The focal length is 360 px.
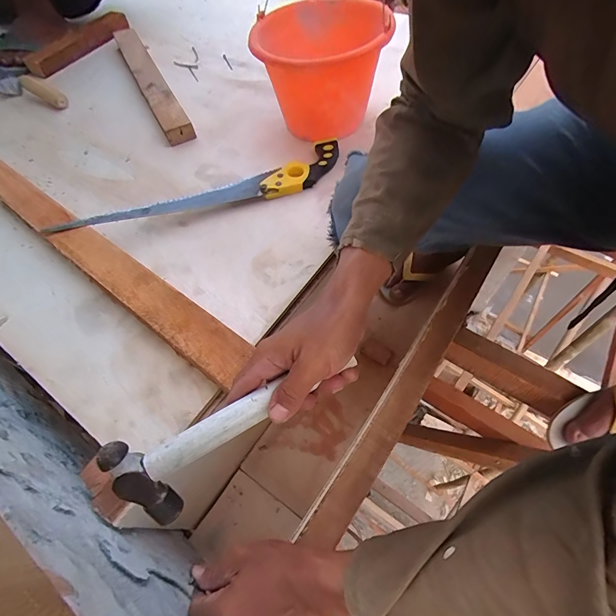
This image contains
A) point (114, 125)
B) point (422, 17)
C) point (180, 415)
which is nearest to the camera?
point (422, 17)

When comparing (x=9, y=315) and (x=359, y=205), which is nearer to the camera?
(x=359, y=205)

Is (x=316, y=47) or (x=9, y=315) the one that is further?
(x=316, y=47)

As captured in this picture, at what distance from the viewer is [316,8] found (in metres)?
0.67

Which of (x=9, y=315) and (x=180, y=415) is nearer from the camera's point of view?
(x=180, y=415)

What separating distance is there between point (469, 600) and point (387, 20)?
0.72 meters

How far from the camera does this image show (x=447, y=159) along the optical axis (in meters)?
0.33

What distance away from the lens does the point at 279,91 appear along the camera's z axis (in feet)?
1.95

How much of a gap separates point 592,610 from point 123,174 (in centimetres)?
82.4

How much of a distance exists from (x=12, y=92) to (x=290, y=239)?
0.82 metres

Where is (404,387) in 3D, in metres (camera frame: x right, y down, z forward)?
(0.121, 0.099, 0.446)

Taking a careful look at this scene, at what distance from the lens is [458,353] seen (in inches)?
21.79

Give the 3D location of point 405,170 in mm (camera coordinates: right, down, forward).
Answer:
(89, -126, 328)

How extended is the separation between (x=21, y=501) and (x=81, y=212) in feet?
1.68

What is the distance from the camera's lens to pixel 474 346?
54.4cm

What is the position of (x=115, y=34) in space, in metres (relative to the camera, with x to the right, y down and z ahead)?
(-0.535, -0.761, 0.993)

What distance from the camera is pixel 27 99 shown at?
0.80m

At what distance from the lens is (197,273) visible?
54.3 centimetres

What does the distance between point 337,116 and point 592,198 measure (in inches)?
16.33

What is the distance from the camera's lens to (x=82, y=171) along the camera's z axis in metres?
0.70

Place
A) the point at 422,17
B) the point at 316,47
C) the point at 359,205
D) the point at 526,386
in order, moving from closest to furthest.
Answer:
the point at 422,17, the point at 359,205, the point at 526,386, the point at 316,47

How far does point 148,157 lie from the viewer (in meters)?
0.70

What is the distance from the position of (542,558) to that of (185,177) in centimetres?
71.8
